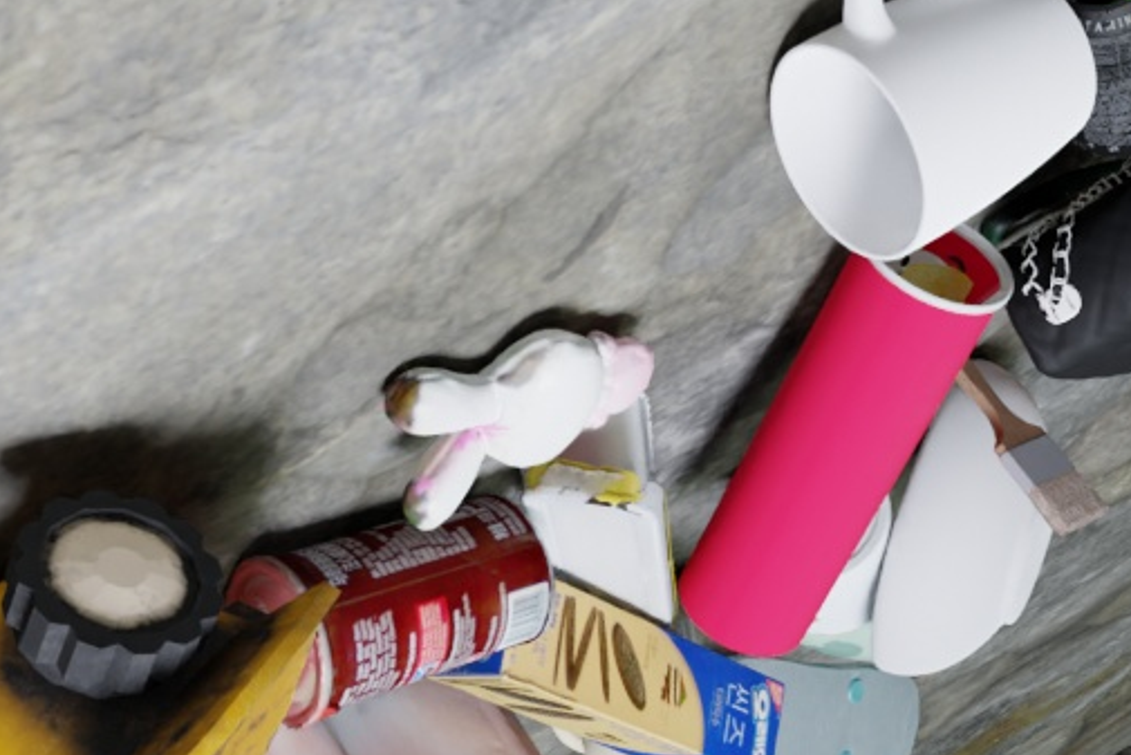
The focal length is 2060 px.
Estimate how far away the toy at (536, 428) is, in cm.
80.6
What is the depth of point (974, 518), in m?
1.075
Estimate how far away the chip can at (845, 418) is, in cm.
92.8
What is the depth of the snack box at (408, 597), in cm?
86.1
